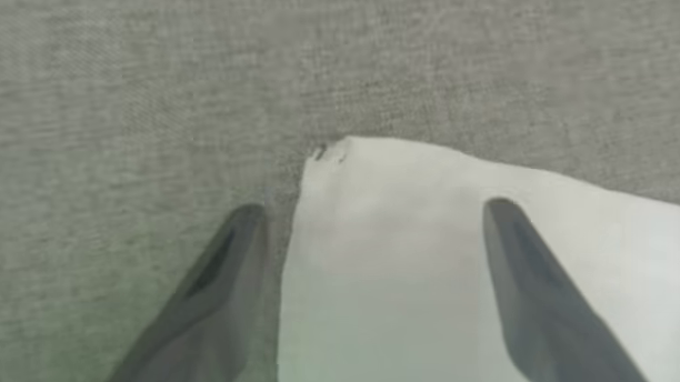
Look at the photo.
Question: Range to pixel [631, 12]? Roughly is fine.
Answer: 0.13 metres.

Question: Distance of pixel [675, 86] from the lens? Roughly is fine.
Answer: 0.13 metres.

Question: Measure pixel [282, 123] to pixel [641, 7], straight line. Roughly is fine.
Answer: 0.10 metres.

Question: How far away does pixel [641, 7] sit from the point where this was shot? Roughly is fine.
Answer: 0.13 metres.

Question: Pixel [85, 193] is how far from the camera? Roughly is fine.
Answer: 0.12 metres.

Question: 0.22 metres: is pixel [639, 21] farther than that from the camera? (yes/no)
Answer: No.

